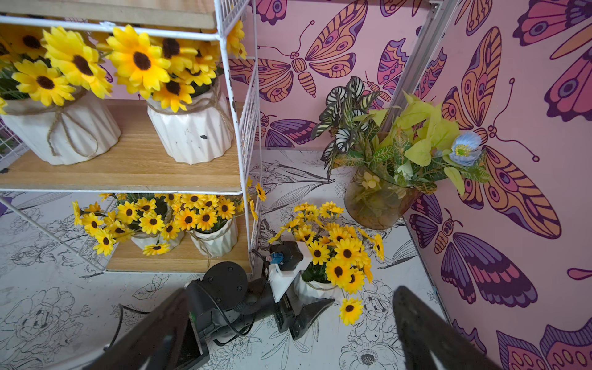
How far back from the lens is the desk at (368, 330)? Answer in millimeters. 383 millimeters
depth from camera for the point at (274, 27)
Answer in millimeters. 485 millimeters
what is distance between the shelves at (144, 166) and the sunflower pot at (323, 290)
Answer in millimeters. 316 millimeters
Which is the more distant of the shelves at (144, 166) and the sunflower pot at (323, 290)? the sunflower pot
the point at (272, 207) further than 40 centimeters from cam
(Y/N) Y
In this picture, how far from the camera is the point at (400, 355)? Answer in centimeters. 36.2 centimeters
